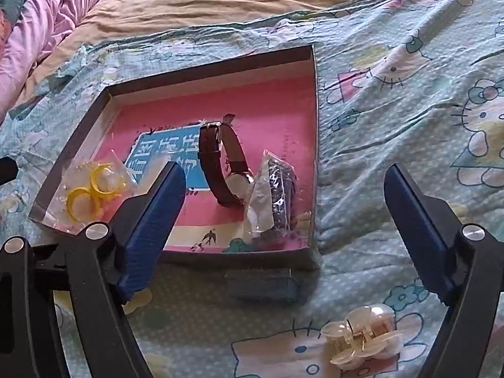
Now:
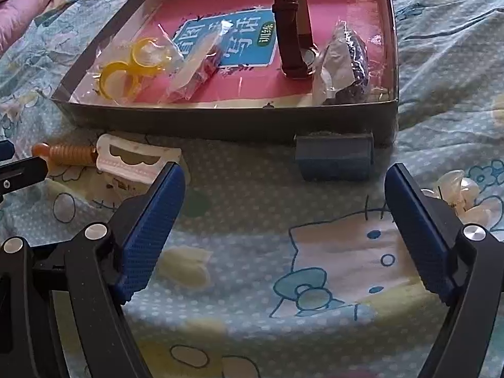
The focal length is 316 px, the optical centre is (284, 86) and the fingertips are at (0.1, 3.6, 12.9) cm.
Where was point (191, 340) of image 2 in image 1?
out of view
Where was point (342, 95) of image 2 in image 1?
[265, 236]
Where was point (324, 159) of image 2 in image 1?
[252, 294]
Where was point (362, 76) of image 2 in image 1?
[281, 219]
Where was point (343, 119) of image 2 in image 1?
[266, 259]
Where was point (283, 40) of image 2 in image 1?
[212, 182]
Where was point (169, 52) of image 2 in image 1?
[124, 177]
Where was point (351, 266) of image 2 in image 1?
[282, 374]
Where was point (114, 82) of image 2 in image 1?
[79, 204]
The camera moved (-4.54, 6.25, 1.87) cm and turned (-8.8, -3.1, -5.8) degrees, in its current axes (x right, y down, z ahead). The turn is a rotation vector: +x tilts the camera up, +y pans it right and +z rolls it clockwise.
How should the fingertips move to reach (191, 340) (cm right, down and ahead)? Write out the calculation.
In image 1: out of view, so can't triangulate
Depth ~ 11.6 cm
Right of the camera ~ -4.7 cm
Down from the camera ~ 12.8 cm
Offset = (right, down, depth) - fingertips = (-4.7, 12.8, 11.6) - (0.1, 3.6, 12.9) = (-4.8, 9.2, -1.3) cm
Would closing now pinch that exact spot? no
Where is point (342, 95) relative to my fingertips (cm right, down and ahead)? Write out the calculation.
In image 1: (265, 236)
Lens distortion: too large to triangulate
Depth ~ 19.1 cm
Right of the camera = (x - centre x) * depth / focal length = (342 - 284) * 19.1 / 316 = 3.5 cm
Down from the camera = (y - centre y) * depth / focal length = (95 - 86) * 19.1 / 316 = 0.5 cm
Offset = (right, down, depth) - fingertips = (3.5, 0.5, 19.1) - (0.1, 3.6, 12.9) = (3.4, -3.1, 6.2) cm
Would closing now pinch that exact spot? no
